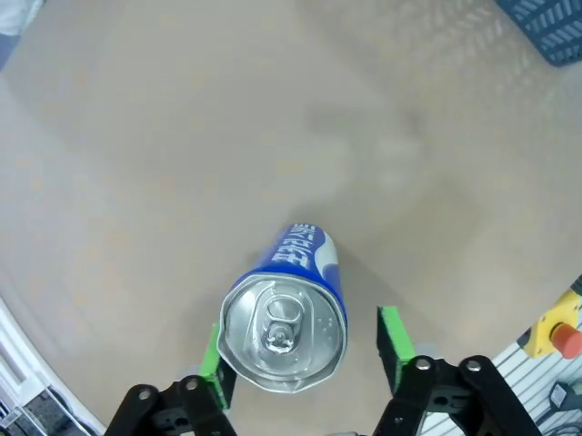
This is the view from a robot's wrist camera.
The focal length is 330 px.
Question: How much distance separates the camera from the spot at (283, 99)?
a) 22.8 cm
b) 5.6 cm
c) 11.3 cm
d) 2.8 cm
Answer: a

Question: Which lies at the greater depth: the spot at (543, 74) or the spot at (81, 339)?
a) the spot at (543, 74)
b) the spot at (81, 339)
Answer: b

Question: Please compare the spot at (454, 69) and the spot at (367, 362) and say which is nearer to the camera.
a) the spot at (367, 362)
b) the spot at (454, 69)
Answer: b

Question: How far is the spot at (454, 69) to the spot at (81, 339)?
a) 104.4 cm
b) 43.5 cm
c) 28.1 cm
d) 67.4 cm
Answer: b

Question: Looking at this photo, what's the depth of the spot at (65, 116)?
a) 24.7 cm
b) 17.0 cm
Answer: a

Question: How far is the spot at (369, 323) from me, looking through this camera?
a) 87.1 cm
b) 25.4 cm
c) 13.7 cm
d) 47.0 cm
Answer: b

